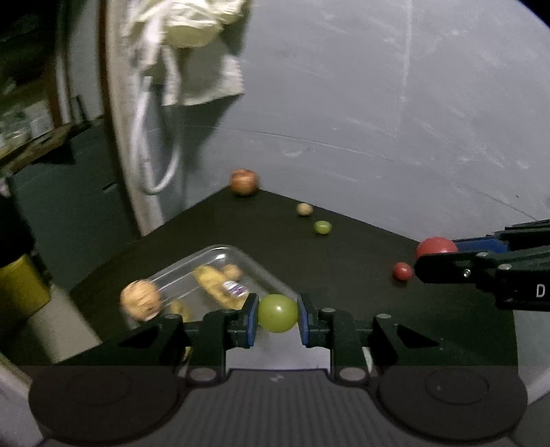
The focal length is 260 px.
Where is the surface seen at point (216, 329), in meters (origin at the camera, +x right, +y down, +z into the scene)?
(-0.024, 0.035, 0.091)

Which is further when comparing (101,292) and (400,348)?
(101,292)

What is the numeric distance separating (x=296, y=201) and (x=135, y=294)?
39.4 cm

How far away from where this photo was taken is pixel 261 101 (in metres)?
0.488

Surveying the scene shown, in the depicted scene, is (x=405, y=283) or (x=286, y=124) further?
(x=286, y=124)

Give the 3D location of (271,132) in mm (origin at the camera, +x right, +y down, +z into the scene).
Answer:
(-18, -230, 519)

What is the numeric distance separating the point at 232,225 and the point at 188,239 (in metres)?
0.090

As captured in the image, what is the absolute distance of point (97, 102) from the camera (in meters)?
0.852

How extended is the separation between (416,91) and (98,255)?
4.112 ft

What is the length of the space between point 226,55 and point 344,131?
0.309 meters

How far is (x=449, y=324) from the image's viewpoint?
1.009 ft

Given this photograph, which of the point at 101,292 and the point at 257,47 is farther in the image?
the point at 257,47

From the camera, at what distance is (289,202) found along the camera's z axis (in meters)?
0.564

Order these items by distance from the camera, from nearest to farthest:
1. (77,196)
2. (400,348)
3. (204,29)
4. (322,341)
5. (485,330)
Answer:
(400,348)
(322,341)
(485,330)
(204,29)
(77,196)

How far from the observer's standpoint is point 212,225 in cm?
48.3

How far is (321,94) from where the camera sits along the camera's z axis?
42.0 centimetres

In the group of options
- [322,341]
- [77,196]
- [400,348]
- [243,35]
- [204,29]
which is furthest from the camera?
[77,196]

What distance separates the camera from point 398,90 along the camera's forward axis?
0.346 metres

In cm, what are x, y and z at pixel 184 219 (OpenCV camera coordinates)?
(-19.5, -3.9, 49.8)

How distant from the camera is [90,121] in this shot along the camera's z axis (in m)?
0.811

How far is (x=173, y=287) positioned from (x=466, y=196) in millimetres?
527

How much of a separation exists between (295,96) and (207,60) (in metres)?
0.210

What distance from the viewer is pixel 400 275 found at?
36.9cm
